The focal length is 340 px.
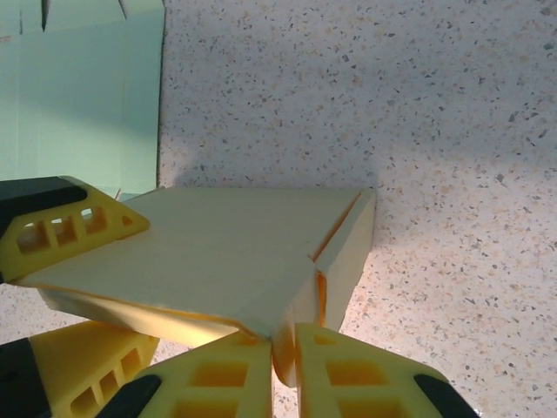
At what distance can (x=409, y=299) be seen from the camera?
19.9 centimetres

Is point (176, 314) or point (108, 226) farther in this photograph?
point (108, 226)

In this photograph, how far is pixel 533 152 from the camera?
173mm

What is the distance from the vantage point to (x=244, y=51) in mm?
236

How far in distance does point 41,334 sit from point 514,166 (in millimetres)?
251

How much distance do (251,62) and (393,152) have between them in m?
0.115

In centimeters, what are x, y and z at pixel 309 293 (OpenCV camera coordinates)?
(0.9, 2.4, 10.0)

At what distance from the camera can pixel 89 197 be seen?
129mm

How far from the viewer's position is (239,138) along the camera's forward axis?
240 mm

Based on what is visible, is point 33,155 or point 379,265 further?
point 33,155

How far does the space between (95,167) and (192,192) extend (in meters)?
0.126

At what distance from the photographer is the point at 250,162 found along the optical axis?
23.7cm

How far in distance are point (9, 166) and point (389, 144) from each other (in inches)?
14.74

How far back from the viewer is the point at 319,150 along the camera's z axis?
21.7 centimetres

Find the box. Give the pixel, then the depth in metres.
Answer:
(236, 252), 0.120 metres

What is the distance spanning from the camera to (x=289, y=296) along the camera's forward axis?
9.0cm

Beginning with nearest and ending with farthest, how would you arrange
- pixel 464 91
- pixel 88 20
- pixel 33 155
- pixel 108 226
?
pixel 108 226, pixel 464 91, pixel 88 20, pixel 33 155

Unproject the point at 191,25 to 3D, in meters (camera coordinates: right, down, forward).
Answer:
(-0.066, -0.139, 0.252)
